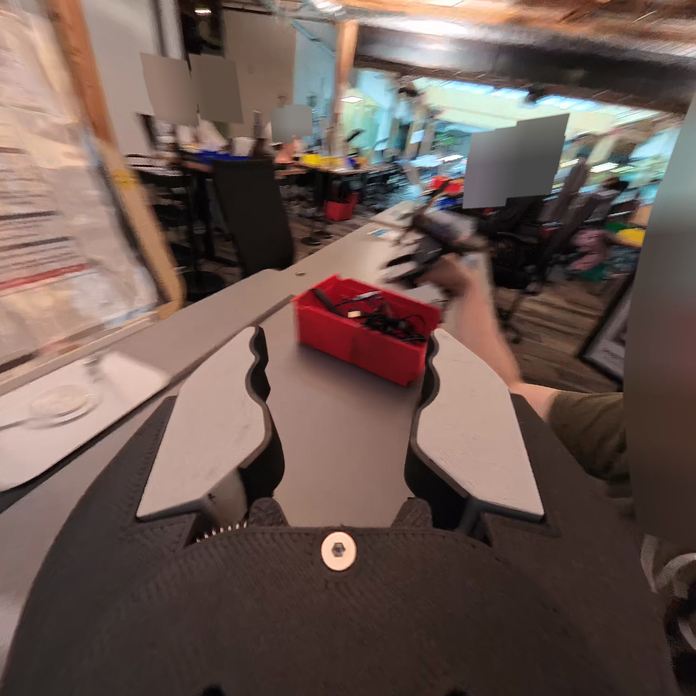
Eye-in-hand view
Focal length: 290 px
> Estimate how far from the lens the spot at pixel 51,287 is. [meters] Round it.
~0.3 metres
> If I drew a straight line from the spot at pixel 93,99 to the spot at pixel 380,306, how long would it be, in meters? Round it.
~2.9 metres
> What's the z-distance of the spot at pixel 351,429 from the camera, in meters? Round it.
~0.5 metres
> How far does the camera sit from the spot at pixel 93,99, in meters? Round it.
~2.1 metres
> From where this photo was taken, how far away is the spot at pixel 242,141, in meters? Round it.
~2.1 metres
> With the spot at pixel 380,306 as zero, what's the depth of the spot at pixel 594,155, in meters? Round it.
~4.2 metres
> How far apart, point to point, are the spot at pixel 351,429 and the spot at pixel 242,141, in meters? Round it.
~2.4 metres
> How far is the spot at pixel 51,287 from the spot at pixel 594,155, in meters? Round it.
~7.1 metres
